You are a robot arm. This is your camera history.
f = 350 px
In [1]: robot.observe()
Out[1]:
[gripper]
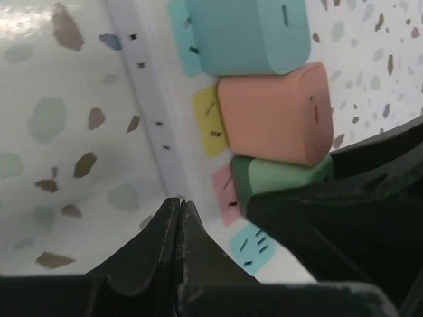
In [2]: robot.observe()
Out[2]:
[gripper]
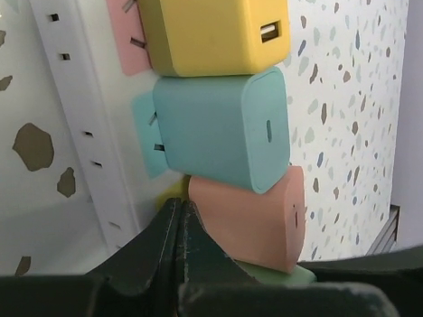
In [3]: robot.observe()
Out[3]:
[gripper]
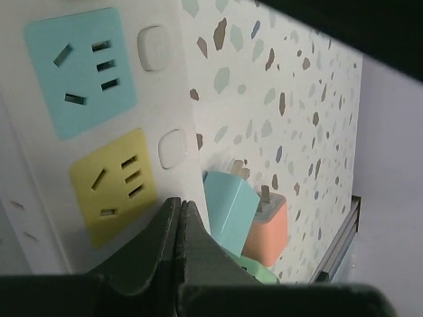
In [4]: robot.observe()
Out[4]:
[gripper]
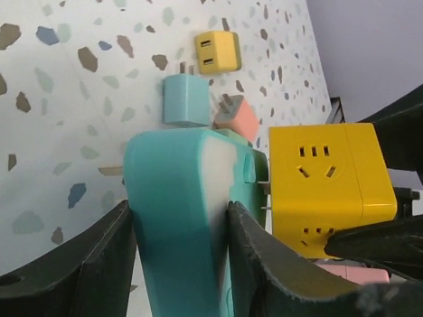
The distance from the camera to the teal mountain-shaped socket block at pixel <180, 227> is 12.2 cm.
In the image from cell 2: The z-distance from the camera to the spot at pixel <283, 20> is 11.9 cm.
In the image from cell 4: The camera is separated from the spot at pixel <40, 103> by 22.0 cm.
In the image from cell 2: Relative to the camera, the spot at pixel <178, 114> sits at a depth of 12.9 cm.
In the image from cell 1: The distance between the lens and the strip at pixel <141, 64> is 16.3 cm.
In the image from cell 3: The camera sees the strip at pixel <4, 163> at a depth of 9.8 cm.
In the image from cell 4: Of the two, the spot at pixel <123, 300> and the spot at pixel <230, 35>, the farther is the spot at pixel <230, 35>.
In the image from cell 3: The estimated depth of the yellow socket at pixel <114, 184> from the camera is 12.3 cm.
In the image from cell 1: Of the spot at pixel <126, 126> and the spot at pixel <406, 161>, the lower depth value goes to the spot at pixel <406, 161>.
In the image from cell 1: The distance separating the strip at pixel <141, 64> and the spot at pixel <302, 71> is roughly 7.3 cm.
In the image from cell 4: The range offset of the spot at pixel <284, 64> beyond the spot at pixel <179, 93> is 23.3 cm.
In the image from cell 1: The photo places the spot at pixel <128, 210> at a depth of 18.7 cm.
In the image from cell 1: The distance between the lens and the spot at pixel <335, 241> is 14.8 cm.
